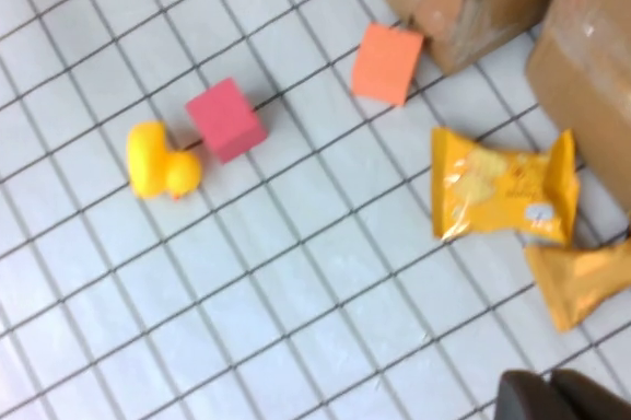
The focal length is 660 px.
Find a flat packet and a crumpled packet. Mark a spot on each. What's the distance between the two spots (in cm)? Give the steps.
Flat packet: pixel (501, 183), depth ≈ 40.8 cm
Crumpled packet: pixel (587, 282), depth ≈ 39.3 cm
Gap in the image plane ≈ 7.5 cm
Depth gap = 40.8 - 39.3 = 1.5 cm
Distance = √(gap in the image plane² + depth gap²) = √(7.5² + 1.5²) = 7.6 cm
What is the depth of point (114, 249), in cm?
45.7
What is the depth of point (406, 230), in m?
0.437
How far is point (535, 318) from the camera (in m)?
0.420
